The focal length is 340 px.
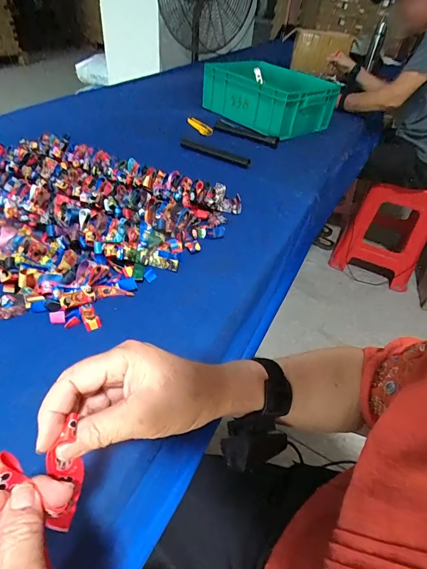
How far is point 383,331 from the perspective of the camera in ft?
5.124

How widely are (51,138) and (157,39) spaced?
1387mm

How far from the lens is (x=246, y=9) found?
1.856 m

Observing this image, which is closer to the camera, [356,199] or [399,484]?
[399,484]

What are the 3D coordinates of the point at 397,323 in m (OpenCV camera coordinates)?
(0.856, 0.184, 1.575)

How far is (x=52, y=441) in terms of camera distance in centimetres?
22.8

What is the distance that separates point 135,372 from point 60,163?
71.5 cm

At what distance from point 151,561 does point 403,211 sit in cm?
184.6

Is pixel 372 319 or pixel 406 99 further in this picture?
pixel 372 319

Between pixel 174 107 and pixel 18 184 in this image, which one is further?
pixel 174 107

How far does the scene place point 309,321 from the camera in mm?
1527

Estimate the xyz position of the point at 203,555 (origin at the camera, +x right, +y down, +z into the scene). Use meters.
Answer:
(-0.012, 0.322, 0.402)

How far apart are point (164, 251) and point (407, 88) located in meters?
1.133

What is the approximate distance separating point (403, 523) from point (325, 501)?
21.7 cm

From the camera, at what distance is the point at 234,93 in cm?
117.7

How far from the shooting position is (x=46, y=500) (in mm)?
229

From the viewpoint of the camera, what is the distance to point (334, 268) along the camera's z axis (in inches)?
69.65

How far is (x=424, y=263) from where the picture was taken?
1.612m

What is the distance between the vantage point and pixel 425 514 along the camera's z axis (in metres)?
0.214

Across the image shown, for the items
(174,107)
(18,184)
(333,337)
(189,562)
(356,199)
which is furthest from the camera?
(356,199)

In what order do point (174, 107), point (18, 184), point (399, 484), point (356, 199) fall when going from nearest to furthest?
point (399, 484)
point (18, 184)
point (174, 107)
point (356, 199)

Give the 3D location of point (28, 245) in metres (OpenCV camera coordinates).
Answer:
(-0.308, -0.065, 0.564)

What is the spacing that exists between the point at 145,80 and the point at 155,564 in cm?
147.2
